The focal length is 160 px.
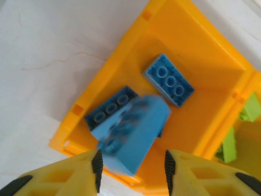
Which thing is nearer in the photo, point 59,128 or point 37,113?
point 59,128

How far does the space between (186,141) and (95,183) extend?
109mm

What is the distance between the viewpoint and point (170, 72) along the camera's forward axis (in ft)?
0.631

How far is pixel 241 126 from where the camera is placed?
25.0 centimetres

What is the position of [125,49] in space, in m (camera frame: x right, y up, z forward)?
(-0.004, 0.036, 0.122)

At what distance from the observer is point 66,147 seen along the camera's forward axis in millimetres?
153

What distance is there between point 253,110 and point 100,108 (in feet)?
0.558

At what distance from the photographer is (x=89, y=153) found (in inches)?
3.30

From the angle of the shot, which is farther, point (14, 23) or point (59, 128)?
point (14, 23)

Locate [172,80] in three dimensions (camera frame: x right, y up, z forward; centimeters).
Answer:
(5.0, 2.1, 19.1)

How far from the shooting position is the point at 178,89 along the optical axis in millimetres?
196

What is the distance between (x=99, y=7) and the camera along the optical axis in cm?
18.5

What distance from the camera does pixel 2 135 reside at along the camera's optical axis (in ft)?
0.576

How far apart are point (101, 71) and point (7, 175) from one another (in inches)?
6.79

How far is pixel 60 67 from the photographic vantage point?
182 millimetres

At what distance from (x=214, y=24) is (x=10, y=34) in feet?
0.837

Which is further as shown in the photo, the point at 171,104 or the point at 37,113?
the point at 171,104
